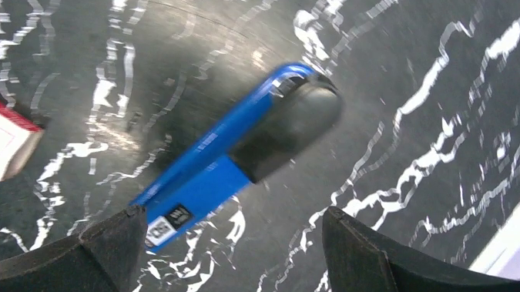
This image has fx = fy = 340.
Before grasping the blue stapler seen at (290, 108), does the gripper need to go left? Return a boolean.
False
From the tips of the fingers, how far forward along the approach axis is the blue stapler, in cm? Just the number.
5.0
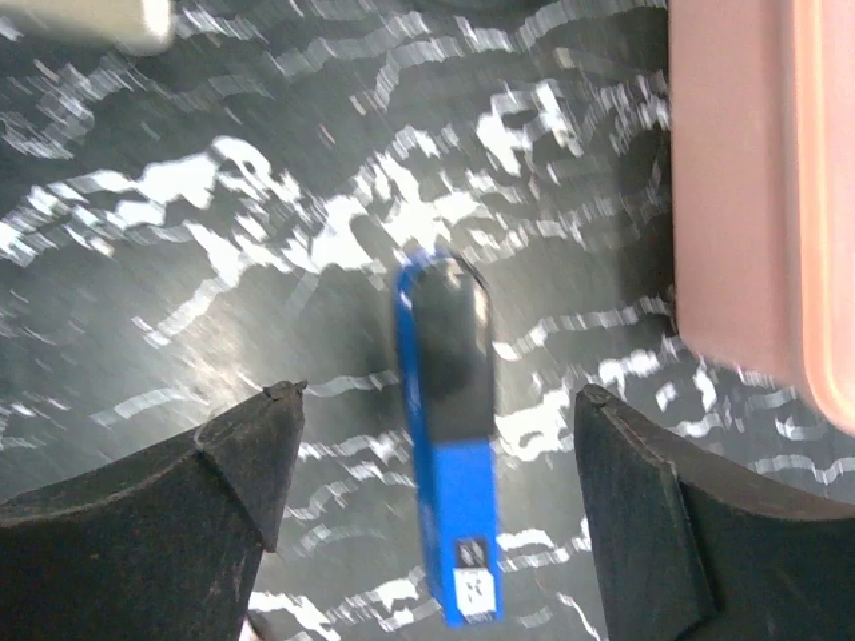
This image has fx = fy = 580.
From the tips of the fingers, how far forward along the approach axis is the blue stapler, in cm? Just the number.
3.7
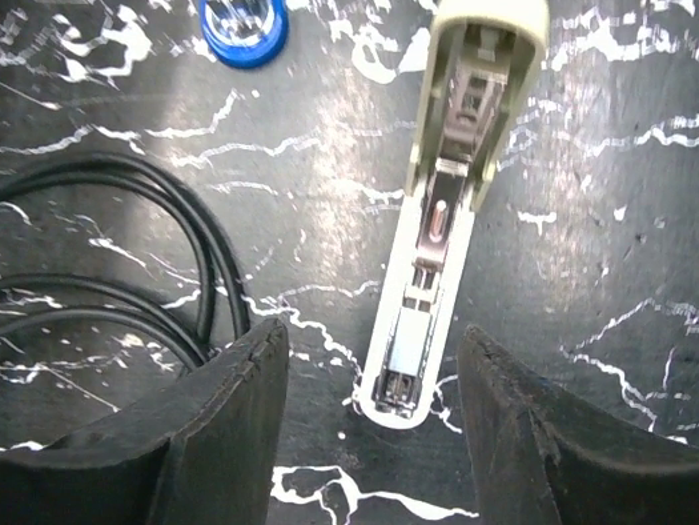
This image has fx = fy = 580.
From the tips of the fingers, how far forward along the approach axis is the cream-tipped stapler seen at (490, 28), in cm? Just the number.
4.8
